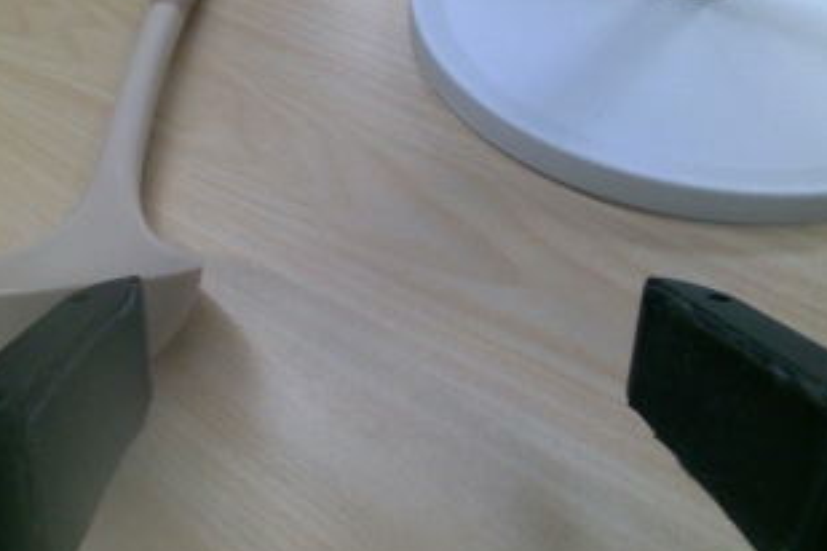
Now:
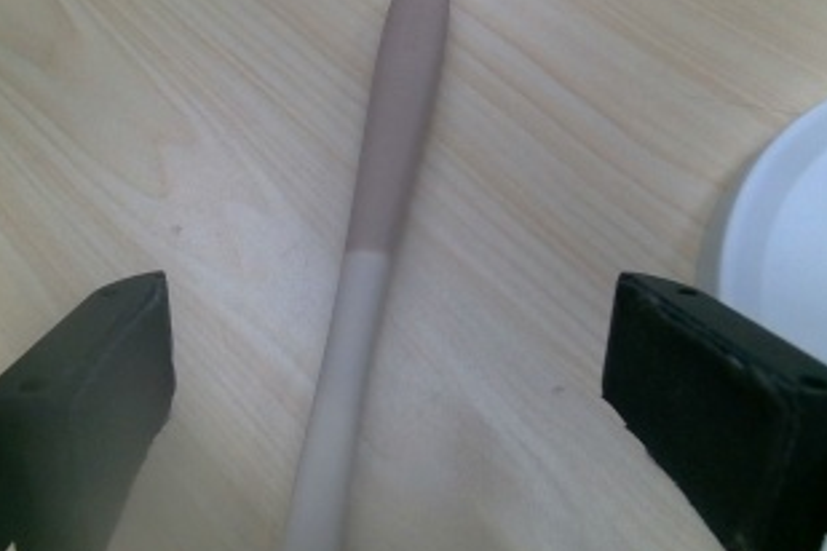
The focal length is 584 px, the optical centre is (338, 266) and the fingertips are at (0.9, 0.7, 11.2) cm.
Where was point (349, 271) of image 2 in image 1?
[151, 16]
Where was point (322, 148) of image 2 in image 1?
out of view
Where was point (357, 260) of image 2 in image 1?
[158, 9]
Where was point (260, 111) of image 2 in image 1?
out of view
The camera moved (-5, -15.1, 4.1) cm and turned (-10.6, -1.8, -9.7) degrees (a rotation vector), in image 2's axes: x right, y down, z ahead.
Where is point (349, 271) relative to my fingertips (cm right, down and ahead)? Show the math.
Match in image 1: (151, 16)
Lens distortion: small
Corrected for the turn = (151, 16) rotated by (10.6, 1.8, 9.7) degrees = (210, -152)
Disparity in y = -152 - 271 = -423 px
Pixels from centre = -152 - 266 = -418 px
Depth = (focal length * move down - pixels from centre * move ahead) / disparity = (584 * (-15.1) - (-418) * 4.1) / (-423) = (-8818.4 - (-1713.8)) / (-423) = -7104.6 / (-423) = 16.8 cm
Right of the camera = (x - centre x) * depth / focal length = (349 - 338) * 16.8 / 584 = 0.3 cm
Down from the camera = (y - centre y) * depth / focal length = (271 - 266) * 16.8 / 584 = 0.1 cm
From the fingertips = (right, down, depth) - fingertips = (0.3, 0.1, 16.8) - (0.9, 0.7, 11.2) = (-0.6, -0.6, 5.6) cm
If I closed now, would that point be between the fingertips? no
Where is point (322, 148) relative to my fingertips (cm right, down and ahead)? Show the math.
Match in image 1: out of view, so can't triangulate
Depth: about 20.4 cm
Right of the camera = (x - centre x) * depth / focal length = (322 - 338) * 20.4 / 584 = -0.6 cm
Down from the camera = (y - centre y) * depth / focal length = (148 - 266) * 20.4 / 584 = -4.1 cm
From the fingertips = (right, down, depth) - fingertips = (-0.6, -4.1, 20.4) - (0.9, 0.7, 11.2) = (-1.5, -4.8, 9.2) cm
If I closed now, would that point be between the fingertips? no
